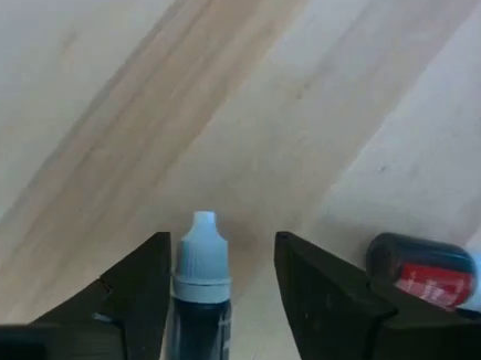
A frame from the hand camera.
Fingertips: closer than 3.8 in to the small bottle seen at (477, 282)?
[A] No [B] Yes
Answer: [B]
